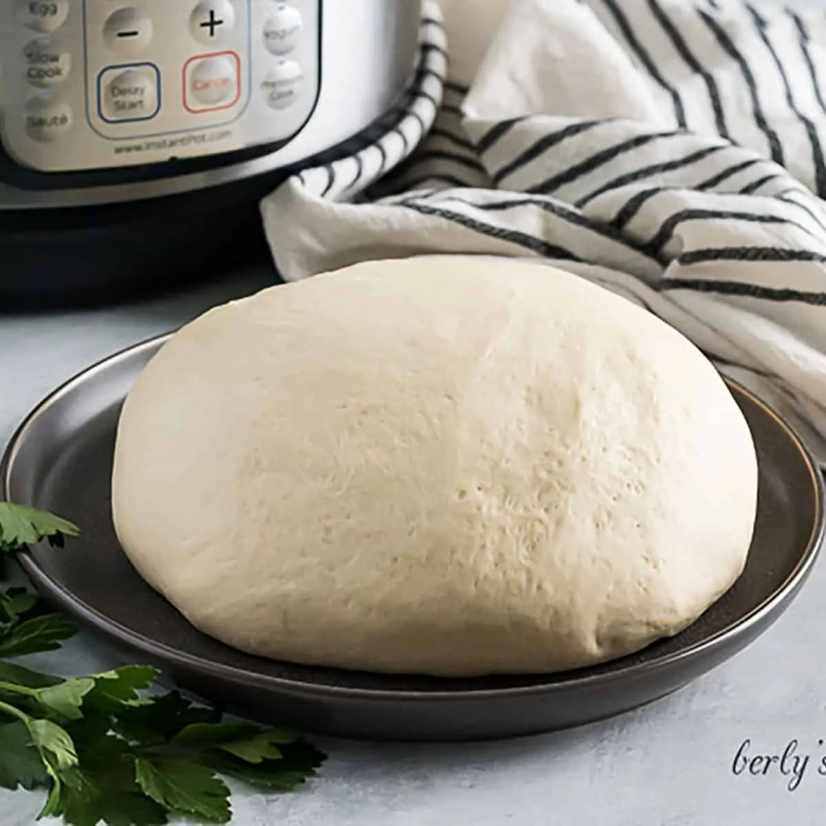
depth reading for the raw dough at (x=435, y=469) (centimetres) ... 65.8
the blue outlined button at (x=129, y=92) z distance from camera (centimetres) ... 80.9
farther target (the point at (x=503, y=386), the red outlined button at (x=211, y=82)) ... red outlined button at (x=211, y=82)
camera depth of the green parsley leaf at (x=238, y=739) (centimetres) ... 64.5
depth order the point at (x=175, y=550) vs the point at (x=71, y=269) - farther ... point at (x=71, y=269)
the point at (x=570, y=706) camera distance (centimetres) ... 64.0
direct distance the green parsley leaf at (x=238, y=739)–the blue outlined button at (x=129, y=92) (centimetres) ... 28.0
